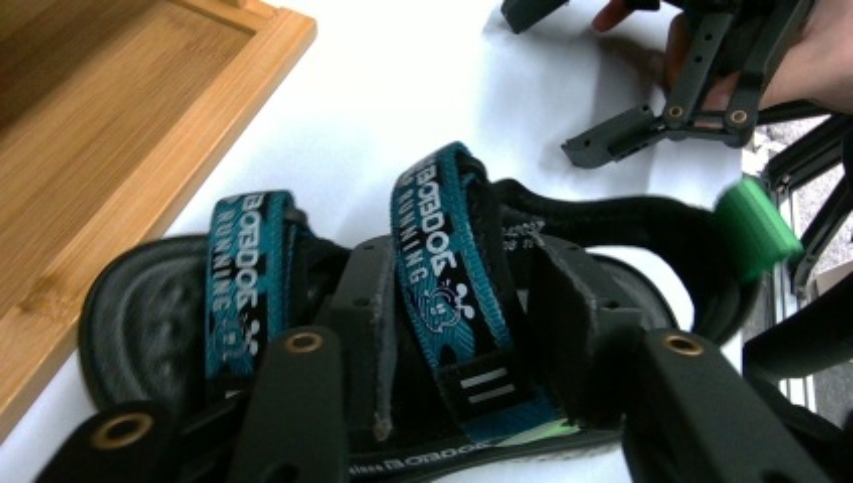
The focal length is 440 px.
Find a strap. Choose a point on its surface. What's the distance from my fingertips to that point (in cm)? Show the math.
Where the fingertips would meet: at (466, 266), depth ≈ 11.2 cm
Strap: at (453, 280), depth ≈ 9.0 cm
Ahead = object depth − fingertip depth = 9.0 − 11.2 = -2.2 cm
Right of the fingertips ≈ -0.5 cm
Down from the fingertips ≈ 0.2 cm
Straight-line distance = √(ahead² + right² + down²) = √((-2.2)² + (-0.5)² + 0.2²) = 2.3 cm
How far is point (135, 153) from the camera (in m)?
0.173
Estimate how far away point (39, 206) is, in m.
0.157
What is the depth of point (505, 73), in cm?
23.6
